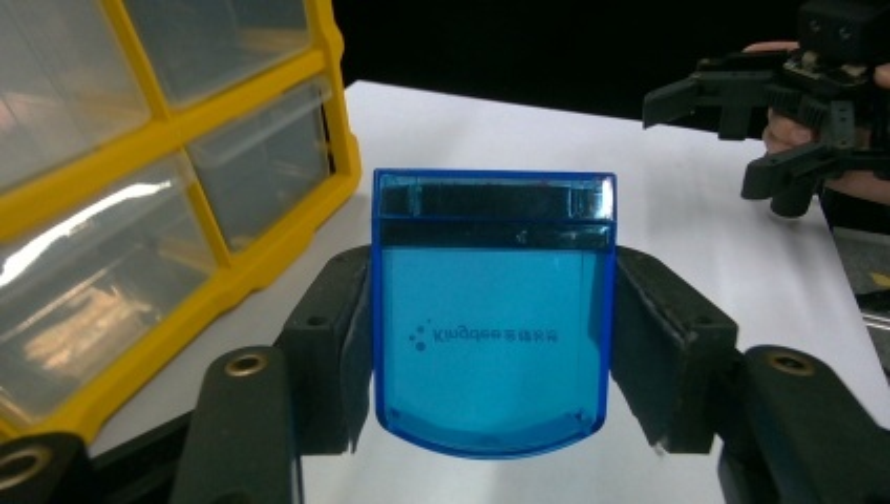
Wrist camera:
I'm about to grab the translucent blue plastic case. How wide is it? (in centimeters) Tell me briefly. -> To fit around the translucent blue plastic case, the fingers should spread 4.5 cm.
What depth would a depth sensor at the camera report for the translucent blue plastic case? (in centimeters) Tell me briefly. -> The estimated depth of the translucent blue plastic case from the camera is 8.4 cm.
